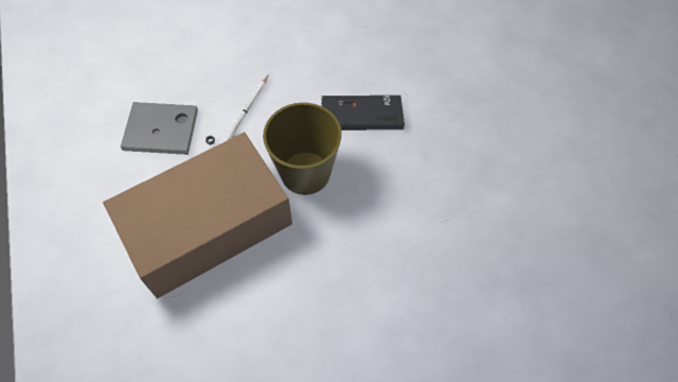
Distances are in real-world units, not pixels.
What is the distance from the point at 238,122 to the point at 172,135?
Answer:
approx. 77 millimetres
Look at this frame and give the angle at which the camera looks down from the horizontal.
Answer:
approx. 62 degrees
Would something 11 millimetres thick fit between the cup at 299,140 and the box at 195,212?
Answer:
no
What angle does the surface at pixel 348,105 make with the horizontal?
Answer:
approx. 12 degrees
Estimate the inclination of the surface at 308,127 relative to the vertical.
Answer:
approx. 9 degrees
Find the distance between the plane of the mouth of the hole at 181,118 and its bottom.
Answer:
approx. 7 millimetres
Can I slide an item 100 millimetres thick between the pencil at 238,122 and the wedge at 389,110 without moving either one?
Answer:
no
